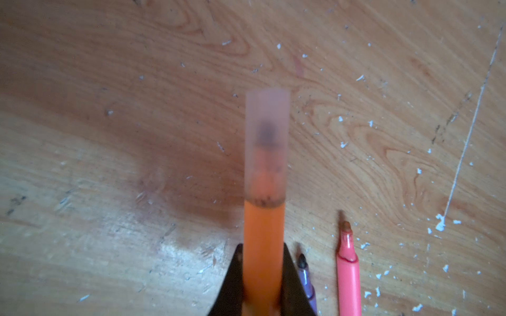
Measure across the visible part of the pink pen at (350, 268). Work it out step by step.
Actual size ≈ 1.5 cm
Opposite edges: (337, 269), (359, 268)
Size in pixels = √((359 - 337)² + (269 - 268)²) = 22 px
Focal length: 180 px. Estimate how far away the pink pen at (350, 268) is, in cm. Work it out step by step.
Depth = focal length · actual size / size in pixels = 180 · 1.5 / 22 = 12.3 cm
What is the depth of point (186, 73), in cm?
10.3
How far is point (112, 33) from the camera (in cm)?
9.3
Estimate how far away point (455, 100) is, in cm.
15.4
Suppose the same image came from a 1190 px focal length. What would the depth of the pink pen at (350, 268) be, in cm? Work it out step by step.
Depth = focal length · actual size / size in pixels = 1190 · 1.5 / 22 = 81.1 cm
